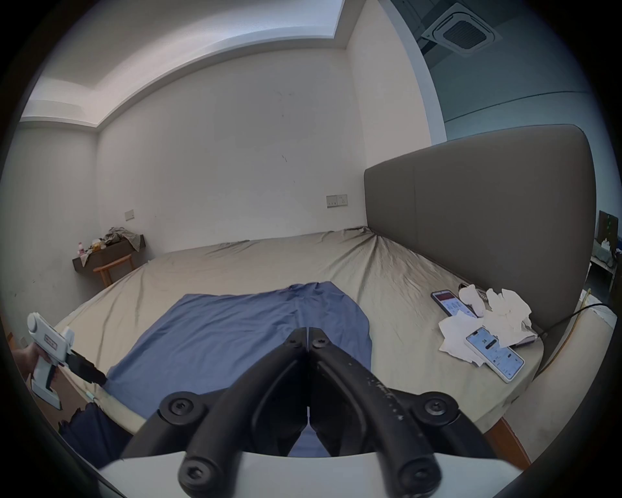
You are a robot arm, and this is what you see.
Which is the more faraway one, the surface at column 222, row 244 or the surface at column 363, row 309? the surface at column 222, row 244
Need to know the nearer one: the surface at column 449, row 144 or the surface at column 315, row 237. the surface at column 449, row 144
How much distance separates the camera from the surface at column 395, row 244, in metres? 1.00 m
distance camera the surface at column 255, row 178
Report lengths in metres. 1.40 m
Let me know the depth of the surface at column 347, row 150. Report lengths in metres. 1.38 m
